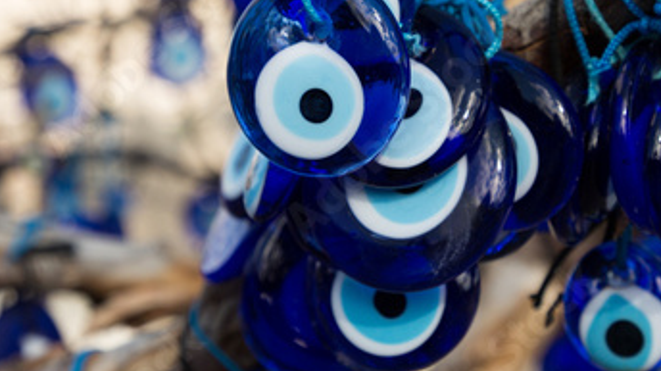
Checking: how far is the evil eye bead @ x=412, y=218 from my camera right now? 41.8 cm.
